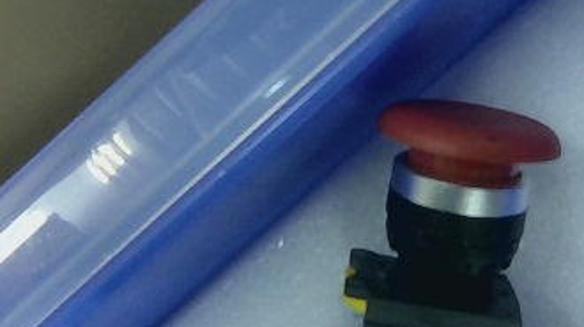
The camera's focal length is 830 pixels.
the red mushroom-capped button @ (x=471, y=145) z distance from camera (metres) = 0.161
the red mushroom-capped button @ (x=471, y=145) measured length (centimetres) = 3.6
